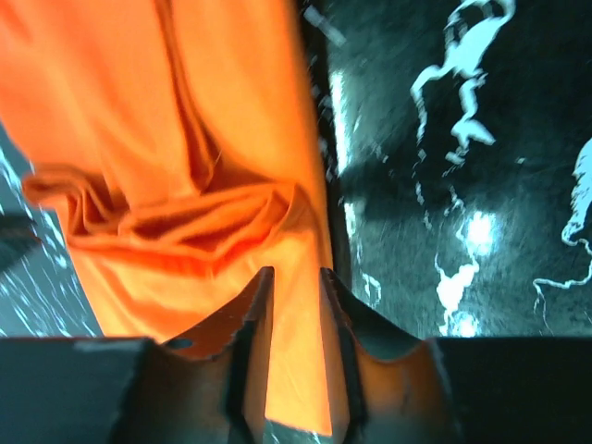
What left-right shift would put the TCP in line with the bright orange cloth t-shirt at 159,116? (in centimeters) Return JSON. Use signs: + is right.
Answer: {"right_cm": -5.6}
How much does the wrist need to advance for the fingertips to be even with the bright orange cloth t-shirt at 159,116? (in centimeters) Return JSON.
Answer: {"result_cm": 5.1}
